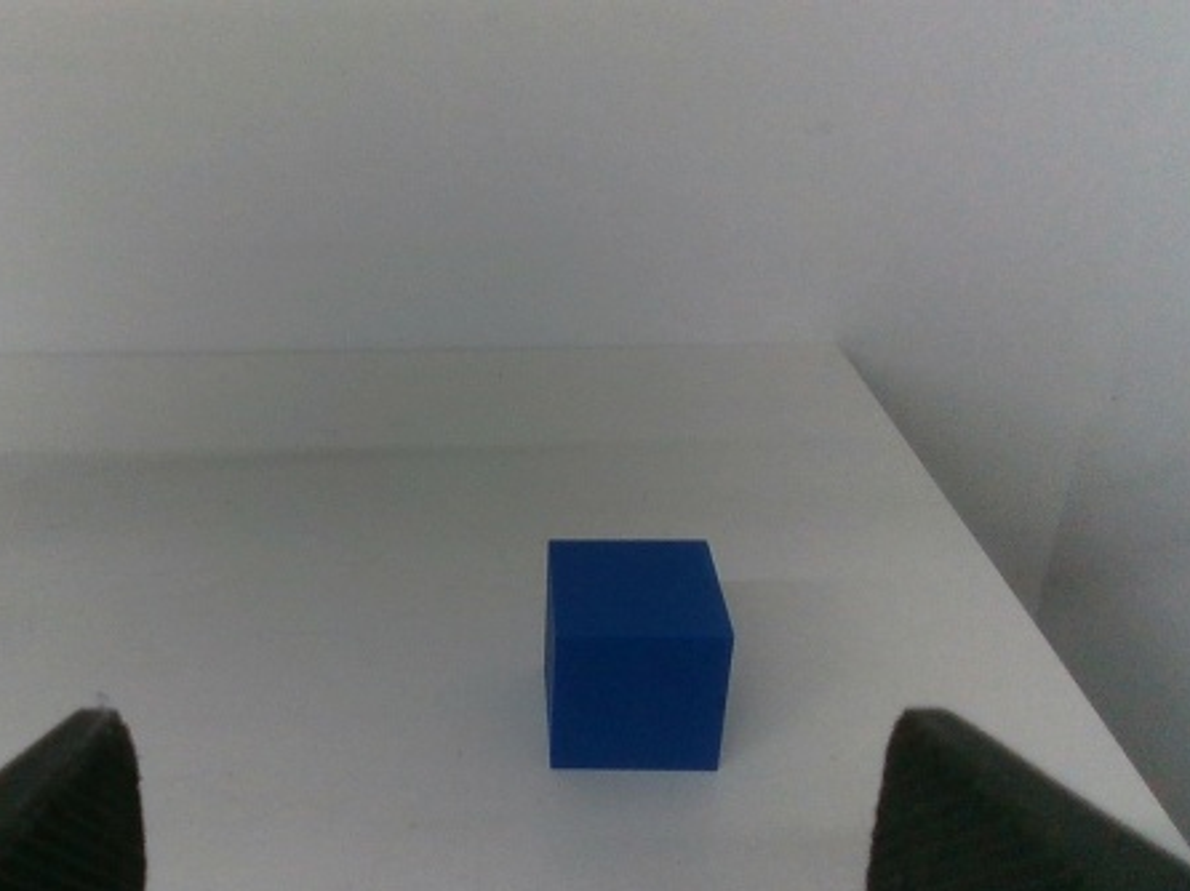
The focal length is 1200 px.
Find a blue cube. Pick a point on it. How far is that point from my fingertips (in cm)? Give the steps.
Where the fingertips would meet: pixel (513, 799), depth ≈ 11.9 cm
Blue cube: pixel (636, 654), depth ≈ 33.3 cm
Ahead = object depth − fingertip depth = 33.3 − 11.9 = 21.4 cm
Right of the fingertips ≈ 4.6 cm
Down from the fingertips ≈ 1.7 cm
Straight-line distance = √(ahead² + right² + down²) = √(21.4² + 4.6² + 1.7²) = 22.0 cm
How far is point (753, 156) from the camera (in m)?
0.603
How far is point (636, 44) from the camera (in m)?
0.576
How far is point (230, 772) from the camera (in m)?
0.370
